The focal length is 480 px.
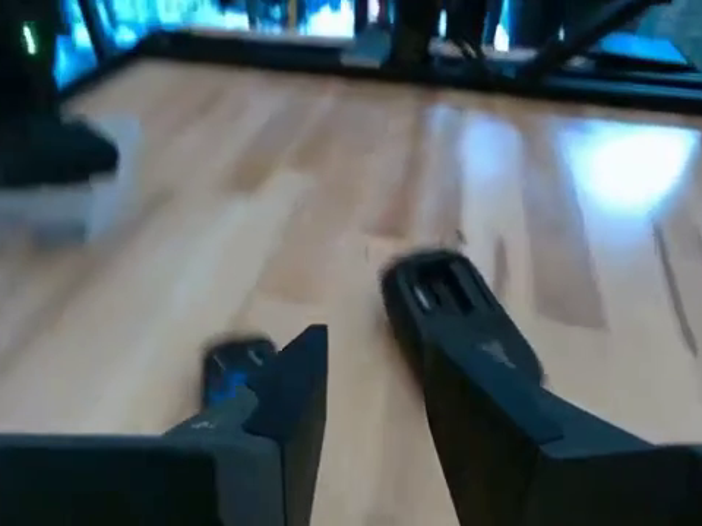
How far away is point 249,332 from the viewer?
292mm

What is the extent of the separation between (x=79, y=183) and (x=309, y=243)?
0.521ft

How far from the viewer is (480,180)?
1.396 ft

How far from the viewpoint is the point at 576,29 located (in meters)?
0.508

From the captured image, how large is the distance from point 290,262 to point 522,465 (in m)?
0.282

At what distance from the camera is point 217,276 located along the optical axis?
32.9 cm

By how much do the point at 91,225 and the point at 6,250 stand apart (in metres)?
0.064

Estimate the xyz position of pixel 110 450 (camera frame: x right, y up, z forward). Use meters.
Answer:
(-0.018, -0.014, 0.035)

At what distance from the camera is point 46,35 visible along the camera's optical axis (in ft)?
0.935

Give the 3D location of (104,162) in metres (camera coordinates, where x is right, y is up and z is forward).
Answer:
(-0.158, 0.064, 0.297)

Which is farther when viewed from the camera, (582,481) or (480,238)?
(480,238)

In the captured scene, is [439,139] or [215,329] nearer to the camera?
[215,329]

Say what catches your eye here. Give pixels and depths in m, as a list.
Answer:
- remote (438, 292): 0.279 m

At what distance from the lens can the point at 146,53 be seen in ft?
2.146

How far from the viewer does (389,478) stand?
22.5cm

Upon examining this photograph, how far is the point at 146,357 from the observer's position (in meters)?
0.276

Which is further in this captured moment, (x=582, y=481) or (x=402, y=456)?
(x=402, y=456)

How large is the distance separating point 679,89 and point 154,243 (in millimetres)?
574
